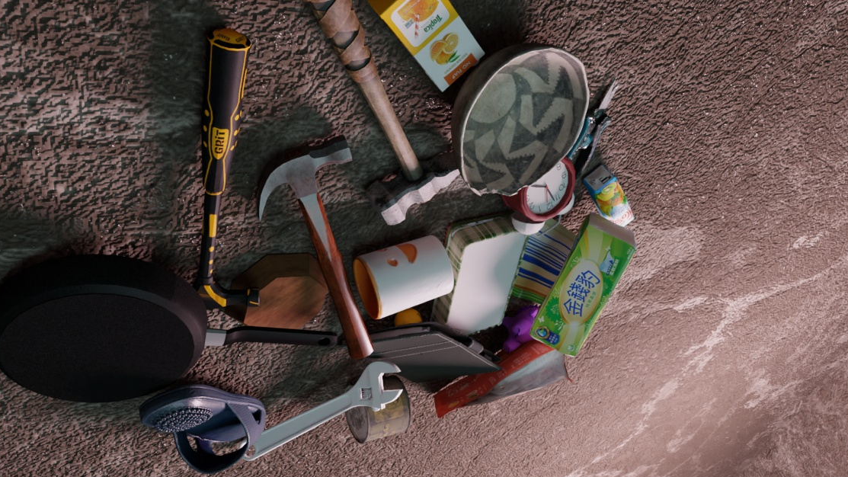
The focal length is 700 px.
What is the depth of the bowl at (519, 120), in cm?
77.7
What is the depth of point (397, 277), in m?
0.846
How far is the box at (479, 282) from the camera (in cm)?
100.1
